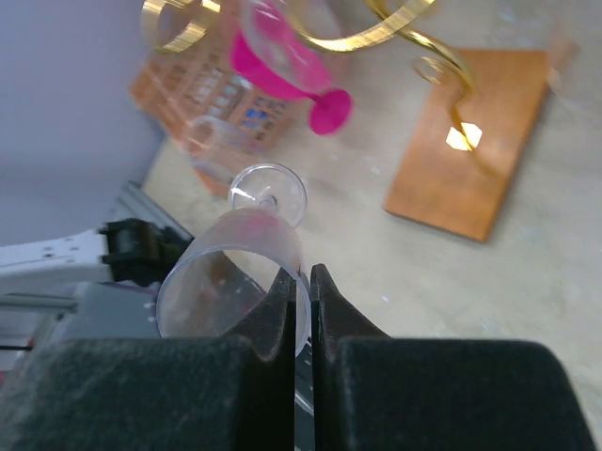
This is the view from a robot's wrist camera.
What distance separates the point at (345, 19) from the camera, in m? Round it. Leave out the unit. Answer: 0.57
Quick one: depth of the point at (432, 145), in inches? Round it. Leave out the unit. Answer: 17
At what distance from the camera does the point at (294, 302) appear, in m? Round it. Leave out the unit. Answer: 0.10
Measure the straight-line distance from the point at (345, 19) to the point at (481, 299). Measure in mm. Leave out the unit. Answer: 460
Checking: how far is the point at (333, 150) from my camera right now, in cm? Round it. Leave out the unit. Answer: 53
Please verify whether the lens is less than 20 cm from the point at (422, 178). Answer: nope
